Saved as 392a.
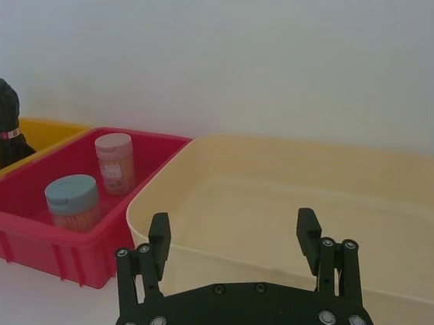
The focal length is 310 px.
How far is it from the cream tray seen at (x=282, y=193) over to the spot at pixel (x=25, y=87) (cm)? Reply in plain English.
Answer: The distance of the cream tray seen at (x=282, y=193) from the spot at pixel (x=25, y=87) is about 48.9cm.
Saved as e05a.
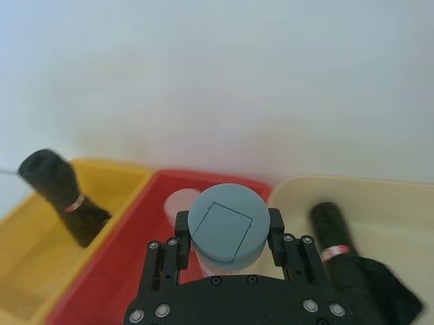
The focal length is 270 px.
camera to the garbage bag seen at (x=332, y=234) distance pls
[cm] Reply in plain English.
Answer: The garbage bag seen at (x=332, y=234) lies at roughly 31.8cm from the camera.
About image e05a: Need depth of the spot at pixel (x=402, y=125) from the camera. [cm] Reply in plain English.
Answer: Relative to the camera, the spot at pixel (x=402, y=125) sits at a depth of 28.5cm.
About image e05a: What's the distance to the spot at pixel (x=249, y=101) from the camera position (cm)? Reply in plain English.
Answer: Looking through the camera, the spot at pixel (x=249, y=101) is about 32.3cm away.
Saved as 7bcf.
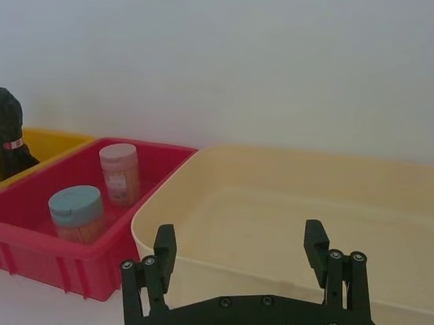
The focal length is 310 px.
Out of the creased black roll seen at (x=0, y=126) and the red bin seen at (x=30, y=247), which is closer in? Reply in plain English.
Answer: Comparing the creased black roll seen at (x=0, y=126) and the red bin seen at (x=30, y=247), the smaller distance from the camera belongs to the red bin.
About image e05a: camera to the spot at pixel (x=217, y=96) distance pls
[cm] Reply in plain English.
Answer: The distance between the camera and the spot at pixel (x=217, y=96) comes out to 33.1cm.
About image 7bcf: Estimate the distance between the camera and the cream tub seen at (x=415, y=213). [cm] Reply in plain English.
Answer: Along the camera's viewing axis, the cream tub seen at (x=415, y=213) is 41.1cm out.
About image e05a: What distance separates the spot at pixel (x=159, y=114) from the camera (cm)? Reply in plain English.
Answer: The spot at pixel (x=159, y=114) sits 37.8cm from the camera.
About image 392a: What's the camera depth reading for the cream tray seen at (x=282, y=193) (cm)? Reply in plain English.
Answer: The z-distance from the camera to the cream tray seen at (x=282, y=193) is 45.9cm.
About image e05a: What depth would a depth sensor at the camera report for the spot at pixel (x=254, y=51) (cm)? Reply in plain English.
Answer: The spot at pixel (x=254, y=51) lies at roughly 28.1cm from the camera.
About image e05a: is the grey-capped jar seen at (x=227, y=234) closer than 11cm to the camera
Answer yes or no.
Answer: No
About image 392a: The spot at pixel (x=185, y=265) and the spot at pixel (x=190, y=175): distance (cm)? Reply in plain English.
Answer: Measured point to point, the spot at pixel (x=185, y=265) and the spot at pixel (x=190, y=175) are 21.8cm apart.
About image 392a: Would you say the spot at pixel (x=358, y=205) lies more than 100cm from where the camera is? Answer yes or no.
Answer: No
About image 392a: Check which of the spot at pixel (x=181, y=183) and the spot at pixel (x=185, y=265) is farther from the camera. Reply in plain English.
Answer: Of the spot at pixel (x=181, y=183) and the spot at pixel (x=185, y=265), the more remote from the camera is the spot at pixel (x=181, y=183).
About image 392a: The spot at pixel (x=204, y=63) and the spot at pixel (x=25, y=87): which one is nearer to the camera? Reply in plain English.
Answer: Between the spot at pixel (x=204, y=63) and the spot at pixel (x=25, y=87), the one more in the foreground is the spot at pixel (x=204, y=63).
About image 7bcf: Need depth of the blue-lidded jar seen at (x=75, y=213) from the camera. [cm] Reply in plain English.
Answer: Relative to the camera, the blue-lidded jar seen at (x=75, y=213) sits at a depth of 30.5cm.
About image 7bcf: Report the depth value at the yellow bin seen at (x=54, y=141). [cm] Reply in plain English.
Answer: The yellow bin seen at (x=54, y=141) has a depth from the camera of 54.7cm.
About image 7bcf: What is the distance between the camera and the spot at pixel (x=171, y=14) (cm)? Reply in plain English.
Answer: The picture puts the spot at pixel (x=171, y=14) at a depth of 42.5cm.
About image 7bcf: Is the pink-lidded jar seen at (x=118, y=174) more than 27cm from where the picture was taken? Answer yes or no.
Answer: Yes
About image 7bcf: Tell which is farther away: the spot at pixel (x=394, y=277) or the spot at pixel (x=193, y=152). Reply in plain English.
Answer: In terms of distance to the camera, between the spot at pixel (x=394, y=277) and the spot at pixel (x=193, y=152) the larger belongs to the spot at pixel (x=193, y=152).
